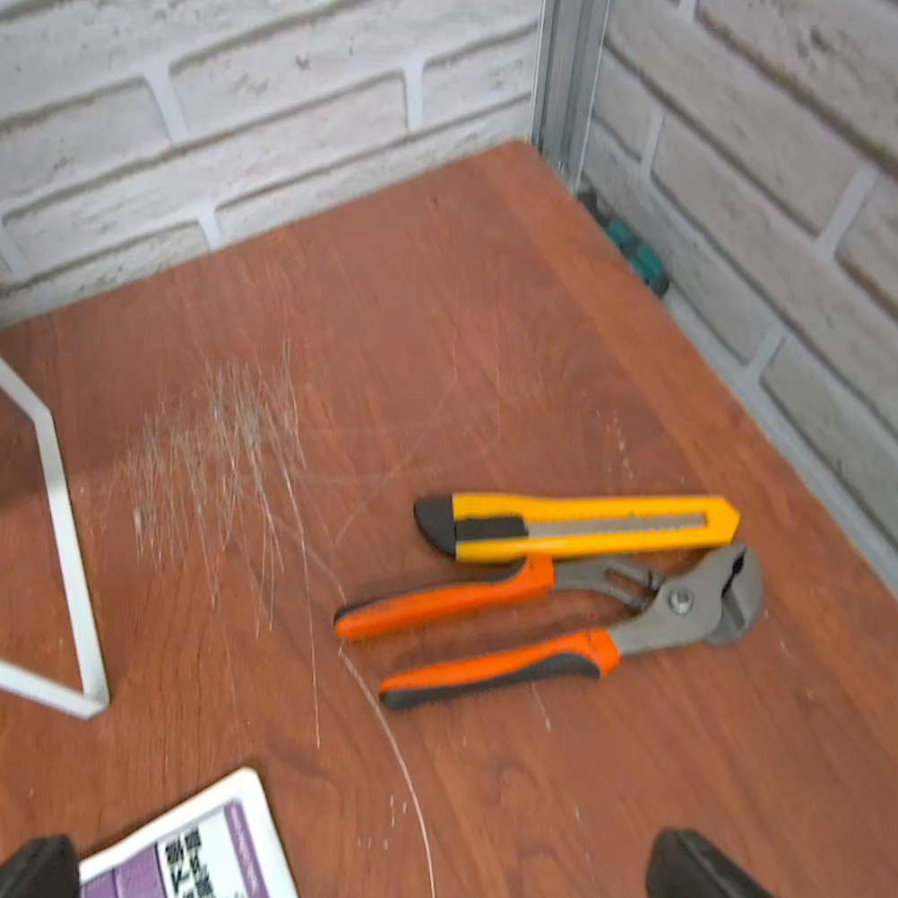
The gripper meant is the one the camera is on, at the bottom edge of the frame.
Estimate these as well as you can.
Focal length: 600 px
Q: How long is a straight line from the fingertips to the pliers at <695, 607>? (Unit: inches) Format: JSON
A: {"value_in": 9.9}
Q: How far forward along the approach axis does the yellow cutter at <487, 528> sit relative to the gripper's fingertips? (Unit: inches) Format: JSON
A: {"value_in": 8.5}
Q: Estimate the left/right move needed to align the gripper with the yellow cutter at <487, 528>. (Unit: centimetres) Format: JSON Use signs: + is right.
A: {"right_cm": 6.0}
